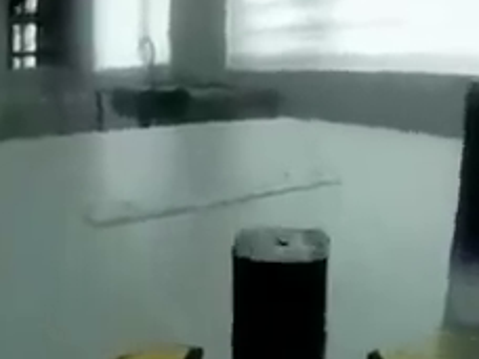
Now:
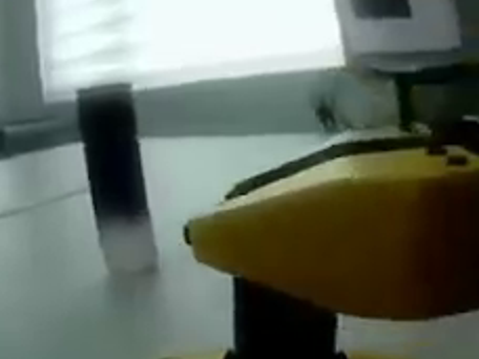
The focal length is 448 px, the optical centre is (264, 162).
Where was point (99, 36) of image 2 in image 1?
[294, 10]
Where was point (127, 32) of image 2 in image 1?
[327, 9]
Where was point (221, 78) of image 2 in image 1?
[427, 72]
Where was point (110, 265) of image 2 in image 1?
[446, 317]
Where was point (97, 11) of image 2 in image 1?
out of view
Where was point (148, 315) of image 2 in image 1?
out of view
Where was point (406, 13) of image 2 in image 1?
out of view
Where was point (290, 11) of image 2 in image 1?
out of view
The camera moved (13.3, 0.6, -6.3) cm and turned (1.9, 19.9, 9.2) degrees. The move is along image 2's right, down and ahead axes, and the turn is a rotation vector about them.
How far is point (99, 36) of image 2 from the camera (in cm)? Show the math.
In image 1: (294, 10)
Lens distortion: too large to triangulate
Depth ≈ 181.3 cm
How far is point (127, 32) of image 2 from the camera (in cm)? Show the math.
In image 1: (327, 9)
Lens distortion: too large to triangulate
Depth ≈ 171.9 cm
